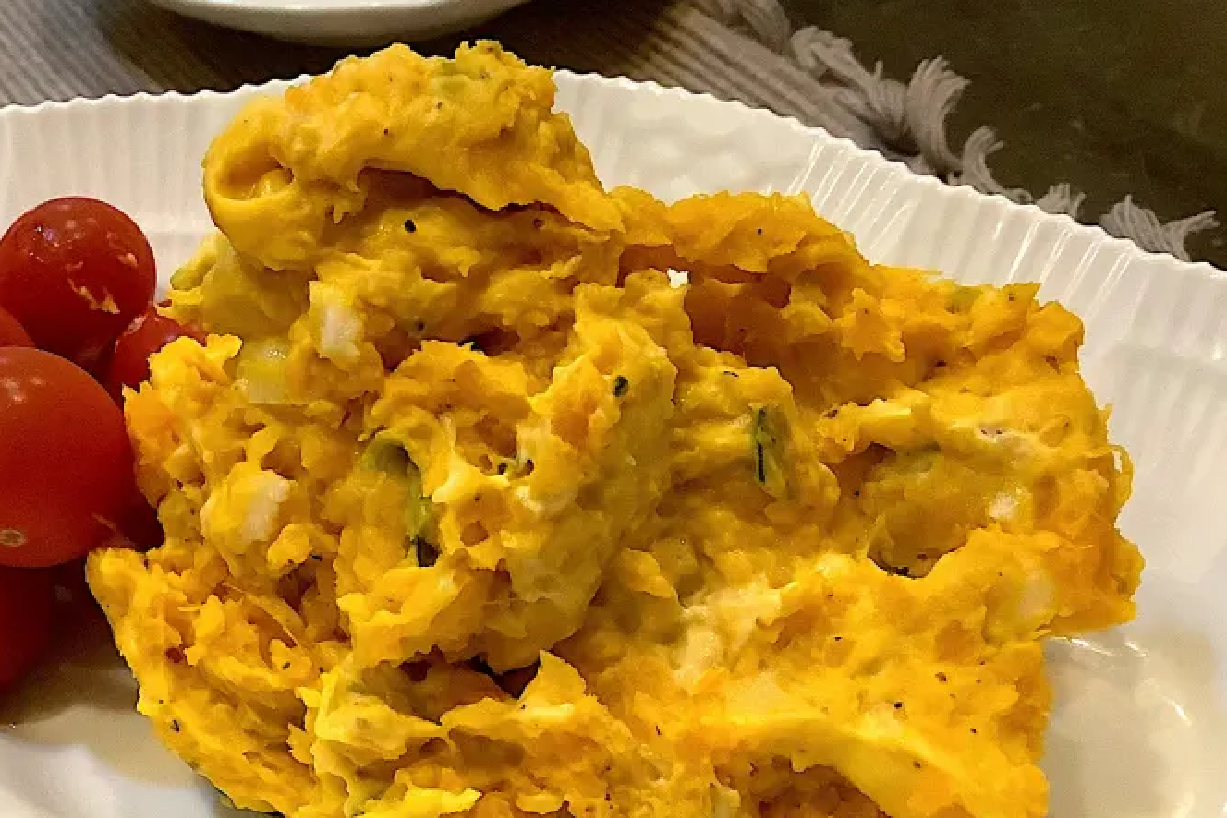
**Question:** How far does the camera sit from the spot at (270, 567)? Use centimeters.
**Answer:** 27.2 cm.

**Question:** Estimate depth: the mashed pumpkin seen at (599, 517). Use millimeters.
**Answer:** 254 mm.

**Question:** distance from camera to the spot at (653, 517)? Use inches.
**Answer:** 10.4 in.

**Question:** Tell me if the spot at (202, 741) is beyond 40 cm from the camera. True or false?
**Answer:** False.

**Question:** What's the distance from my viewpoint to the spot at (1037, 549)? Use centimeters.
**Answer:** 26.1 cm.

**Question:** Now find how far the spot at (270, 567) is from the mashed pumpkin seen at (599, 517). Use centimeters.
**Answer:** 4.2 cm.

